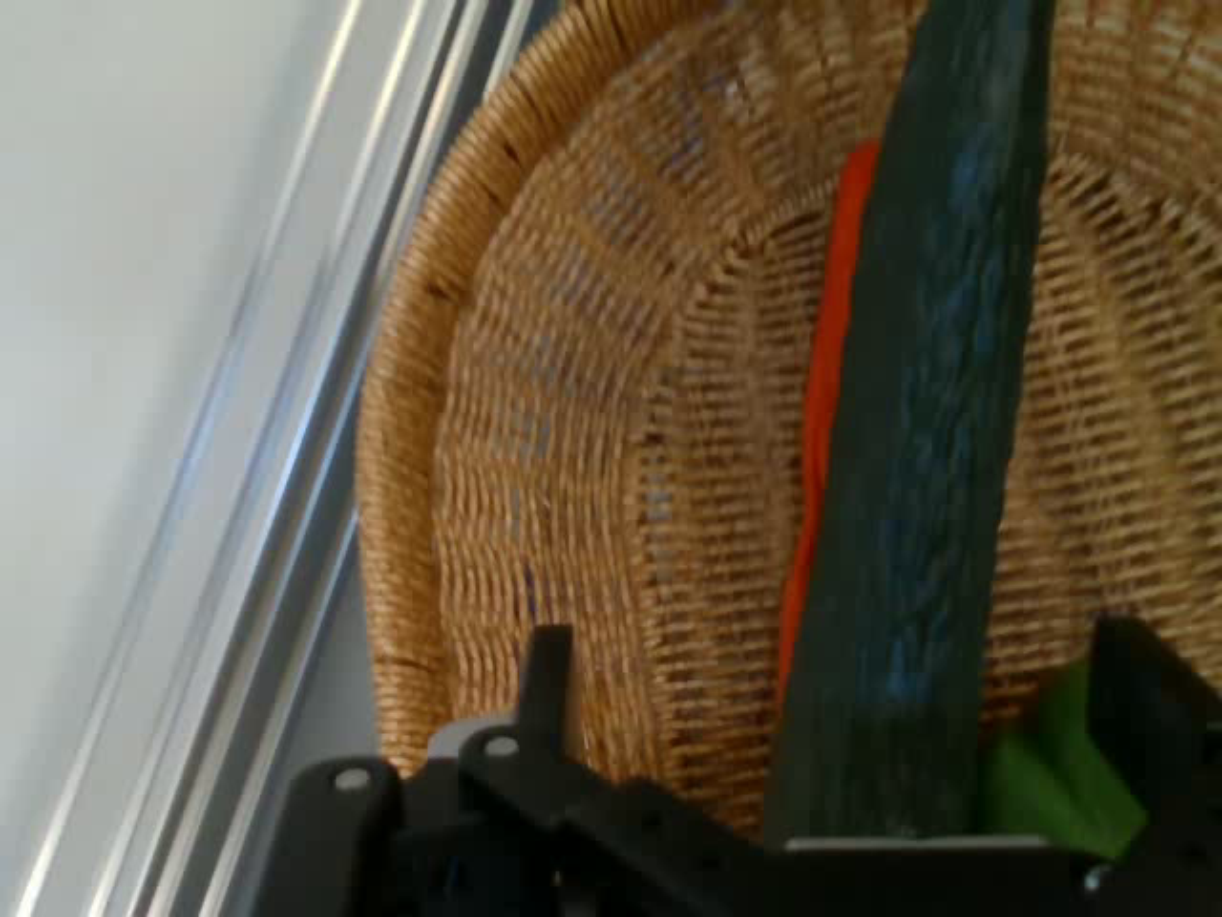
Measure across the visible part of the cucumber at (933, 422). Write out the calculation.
Actual size ≈ 3.4 cm
Endpoints: (839, 408), (1013, 435)
Size in pixels = √((1013 − 839)² + (435 − 408)²) = 176 px
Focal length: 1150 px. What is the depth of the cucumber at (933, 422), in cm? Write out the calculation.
Depth = focal length × actual size / size in pixels = 1150 × 3.4 / 176 = 22.2 cm
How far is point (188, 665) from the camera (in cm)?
41.8
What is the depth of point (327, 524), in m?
0.444
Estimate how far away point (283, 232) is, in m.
0.450
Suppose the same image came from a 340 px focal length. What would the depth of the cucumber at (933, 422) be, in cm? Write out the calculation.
Depth = focal length × actual size / size in pixels = 340 × 3.4 / 176 = 6.6 cm
